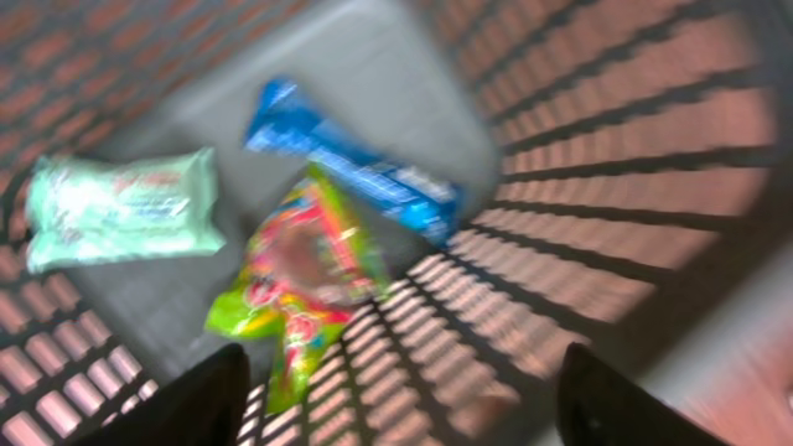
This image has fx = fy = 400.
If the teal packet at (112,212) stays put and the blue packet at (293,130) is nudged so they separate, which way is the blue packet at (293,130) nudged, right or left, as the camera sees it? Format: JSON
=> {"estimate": "right"}
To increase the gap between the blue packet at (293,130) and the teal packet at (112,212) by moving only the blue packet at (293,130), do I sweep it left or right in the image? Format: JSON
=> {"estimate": "right"}
